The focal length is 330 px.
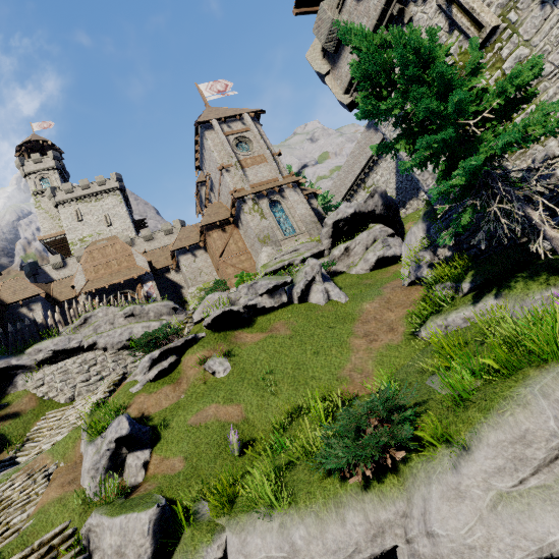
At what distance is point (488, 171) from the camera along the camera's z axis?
338 inches

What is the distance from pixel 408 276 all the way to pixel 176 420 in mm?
12137

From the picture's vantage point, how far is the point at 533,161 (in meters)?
10.7

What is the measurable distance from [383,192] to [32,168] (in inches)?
2385

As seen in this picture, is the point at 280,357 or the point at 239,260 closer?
the point at 280,357

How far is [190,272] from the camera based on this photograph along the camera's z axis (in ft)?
102

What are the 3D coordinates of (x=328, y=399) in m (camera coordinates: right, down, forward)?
(1.53, 3.78, 10.58)

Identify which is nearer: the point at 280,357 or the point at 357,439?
the point at 357,439

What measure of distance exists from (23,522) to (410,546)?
10.1 metres

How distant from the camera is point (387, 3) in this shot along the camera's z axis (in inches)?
502

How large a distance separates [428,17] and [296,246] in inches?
622

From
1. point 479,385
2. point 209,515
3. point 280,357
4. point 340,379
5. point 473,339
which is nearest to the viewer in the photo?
point 479,385

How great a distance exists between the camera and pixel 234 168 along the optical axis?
2935 centimetres

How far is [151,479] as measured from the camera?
949 centimetres

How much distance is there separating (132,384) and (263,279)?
7949mm

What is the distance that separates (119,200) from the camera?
5371cm

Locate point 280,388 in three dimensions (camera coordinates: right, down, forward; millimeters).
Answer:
(17, 3906, 11969)

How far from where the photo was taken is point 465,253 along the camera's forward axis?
12461 millimetres

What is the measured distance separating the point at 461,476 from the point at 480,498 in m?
0.29

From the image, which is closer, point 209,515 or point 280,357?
point 209,515

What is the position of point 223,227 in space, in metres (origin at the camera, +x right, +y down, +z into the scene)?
(-5.29, -4.93, 30.18)

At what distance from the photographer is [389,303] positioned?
1549 cm

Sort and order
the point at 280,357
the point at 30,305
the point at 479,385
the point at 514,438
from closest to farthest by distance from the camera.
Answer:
the point at 514,438, the point at 479,385, the point at 280,357, the point at 30,305
